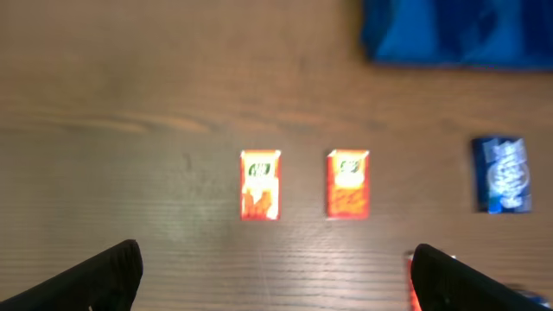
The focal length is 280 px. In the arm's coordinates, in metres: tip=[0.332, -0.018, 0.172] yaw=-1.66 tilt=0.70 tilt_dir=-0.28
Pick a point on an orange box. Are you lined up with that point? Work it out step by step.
Orange box: at (260, 161)
Spot straight below the gripper: (251, 232)
Gap right in the image ≈ 0.005 m
Gap up in the image ≈ 0.067 m
Image right, in the arm's axes = (cos(yaw), sin(yaw)) = (cos(-1.66), sin(-1.66)) = (-0.089, -0.996)
Image up, in the arm's axes = (-sin(yaw), cos(yaw)) = (0.996, -0.089)
Move = gap right · image right + gap up · image up = 0.005 · (-0.089, -0.996) + 0.067 · (0.996, -0.089) = (0.066, -0.011) m
Target = tip + move = (0.332, -0.018) + (0.066, -0.011) = (0.398, -0.029) m
Distance to move = √(0.066² + (-0.011)²) = 0.067 m
Lined up (within 0.02 m)? 0.067 ≥ 0.02, so no
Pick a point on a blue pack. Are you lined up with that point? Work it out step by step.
Blue pack: at (498, 150)
Spot straight below the gripper: (251, 232)
Gap right in the image ≈ 0.236 m
Gap up in the image ≈ 0.084 m
Image right, in the arm's axes = (cos(yaw), sin(yaw)) = (cos(-1.66), sin(-1.66)) = (-0.089, -0.996)
Image up, in the arm's axes = (-sin(yaw), cos(yaw)) = (0.996, -0.089)
Move = gap right · image right + gap up · image up = 0.236 · (-0.089, -0.996) + 0.084 · (0.996, -0.089) = (0.063, -0.243) m
Target = tip + move = (0.332, -0.018) + (0.063, -0.243) = (0.395, -0.261) m
Distance to move = √(0.063² + (-0.243)²) = 0.251 m
Lined up (within 0.02 m)? 0.251 ≥ 0.02, so no
